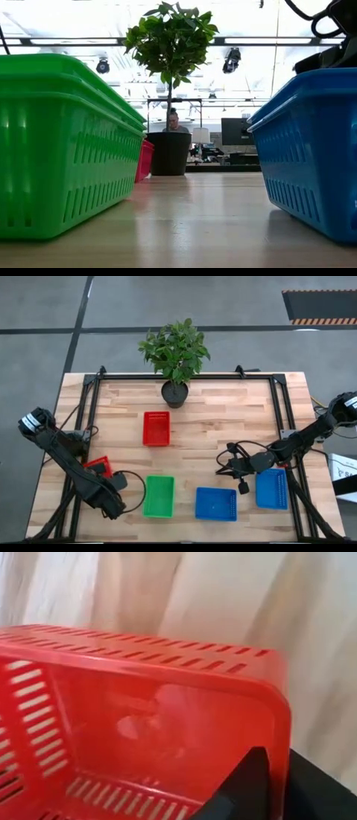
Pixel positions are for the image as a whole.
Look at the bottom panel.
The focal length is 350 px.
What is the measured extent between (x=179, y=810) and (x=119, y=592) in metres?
0.12

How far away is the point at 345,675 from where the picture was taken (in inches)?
7.06

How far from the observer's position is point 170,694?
17.3 cm

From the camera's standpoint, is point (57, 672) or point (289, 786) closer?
point (289, 786)

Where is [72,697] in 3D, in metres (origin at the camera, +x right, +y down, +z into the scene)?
(-0.054, 0.007, 0.194)

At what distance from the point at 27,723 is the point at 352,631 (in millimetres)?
171

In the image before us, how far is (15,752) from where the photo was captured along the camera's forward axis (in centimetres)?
18.3

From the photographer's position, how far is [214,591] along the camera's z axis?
7.09 inches

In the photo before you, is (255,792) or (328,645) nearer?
(255,792)

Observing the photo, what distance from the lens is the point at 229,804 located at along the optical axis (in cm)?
6.7

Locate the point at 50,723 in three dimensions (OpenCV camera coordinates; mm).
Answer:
(-66, 20, 197)

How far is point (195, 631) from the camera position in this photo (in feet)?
0.62

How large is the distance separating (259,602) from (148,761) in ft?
0.34

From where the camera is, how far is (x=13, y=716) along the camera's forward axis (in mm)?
180

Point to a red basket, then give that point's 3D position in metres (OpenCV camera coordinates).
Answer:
[98,737], at (-0.042, 0.028, 0.199)

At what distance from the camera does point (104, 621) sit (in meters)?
0.20

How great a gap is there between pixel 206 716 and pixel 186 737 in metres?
0.02
